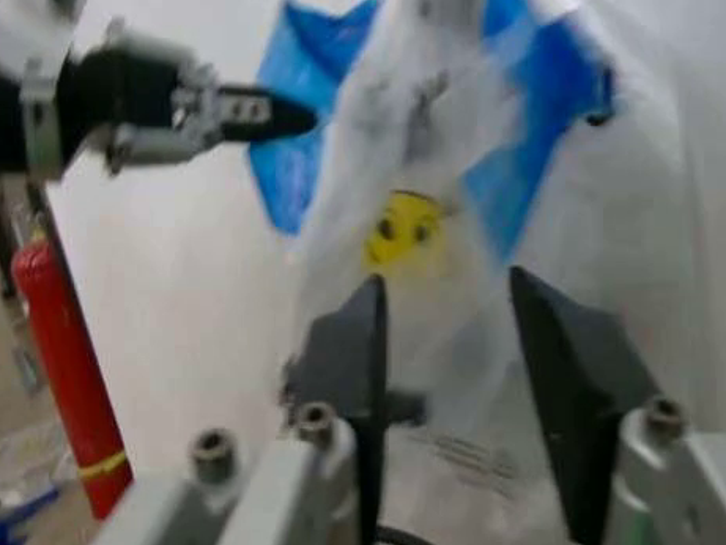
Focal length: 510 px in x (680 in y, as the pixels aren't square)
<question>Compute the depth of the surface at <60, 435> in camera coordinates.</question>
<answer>Around 1495 millimetres.</answer>
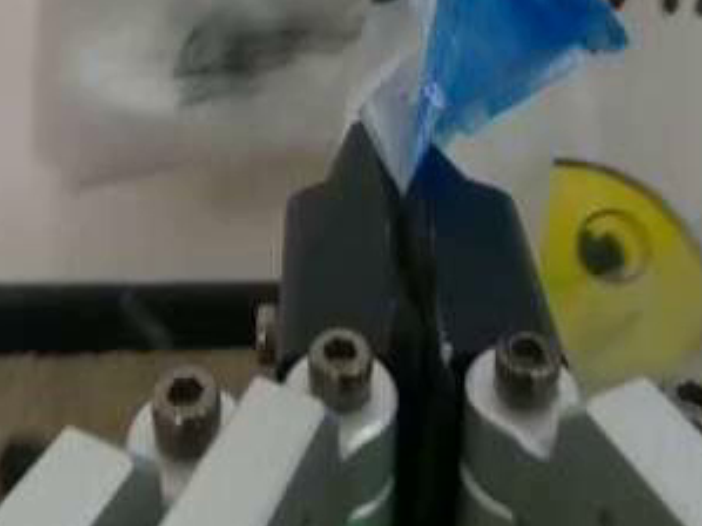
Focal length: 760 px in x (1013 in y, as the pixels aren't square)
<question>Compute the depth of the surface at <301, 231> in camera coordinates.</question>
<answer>Around 114 millimetres.</answer>
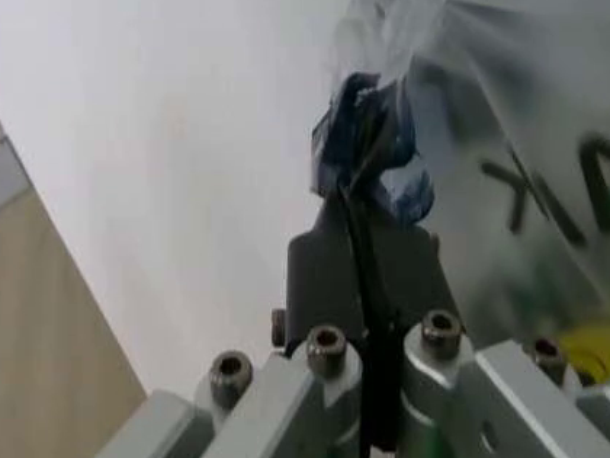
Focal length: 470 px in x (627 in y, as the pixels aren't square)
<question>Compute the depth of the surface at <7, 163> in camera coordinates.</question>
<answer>Around 1906 millimetres.</answer>
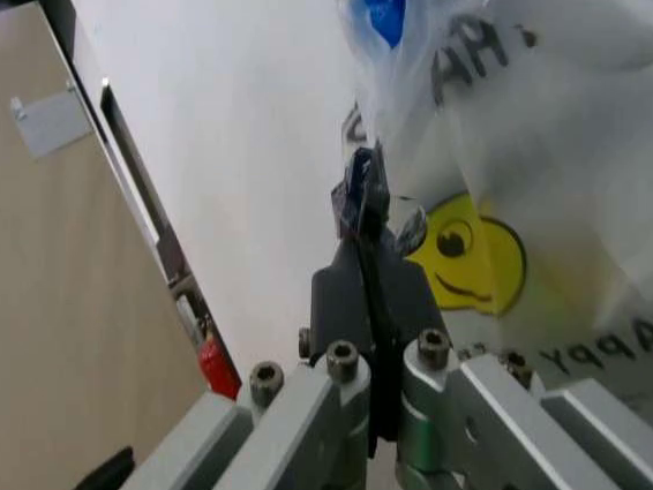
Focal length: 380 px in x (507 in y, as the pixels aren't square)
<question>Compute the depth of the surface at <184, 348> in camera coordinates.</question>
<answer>Around 2071 millimetres.</answer>
